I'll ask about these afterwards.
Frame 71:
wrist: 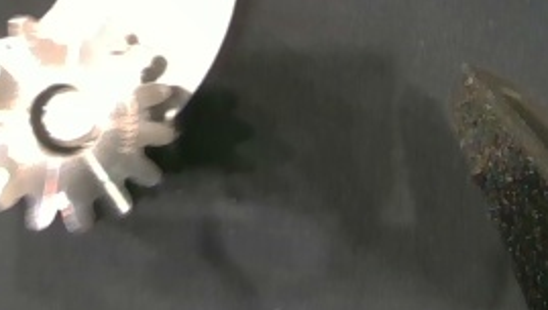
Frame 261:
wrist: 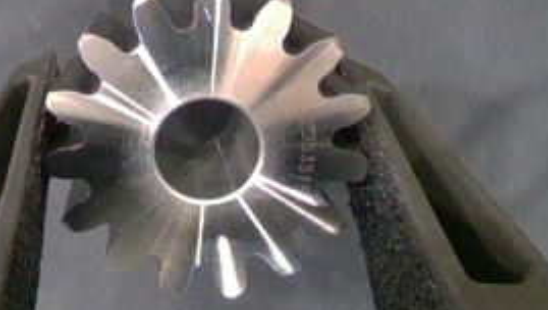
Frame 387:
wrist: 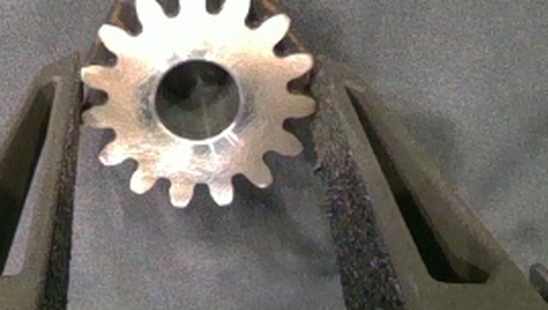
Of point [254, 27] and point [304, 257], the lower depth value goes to point [254, 27].
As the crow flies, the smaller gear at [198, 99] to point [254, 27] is 0.021 m.
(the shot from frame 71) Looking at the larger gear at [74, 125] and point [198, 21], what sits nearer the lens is the larger gear at [74, 125].
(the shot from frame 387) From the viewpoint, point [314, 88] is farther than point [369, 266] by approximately 0.031 m.
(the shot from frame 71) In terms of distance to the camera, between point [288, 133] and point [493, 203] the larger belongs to point [288, 133].
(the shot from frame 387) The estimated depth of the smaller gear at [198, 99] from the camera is 0.129 m.
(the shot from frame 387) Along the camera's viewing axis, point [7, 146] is 0.093 m out.
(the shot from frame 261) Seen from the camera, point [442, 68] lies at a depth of 0.169 m.
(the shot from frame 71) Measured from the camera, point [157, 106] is 0.144 m away.
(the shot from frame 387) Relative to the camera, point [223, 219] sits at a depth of 0.157 m.
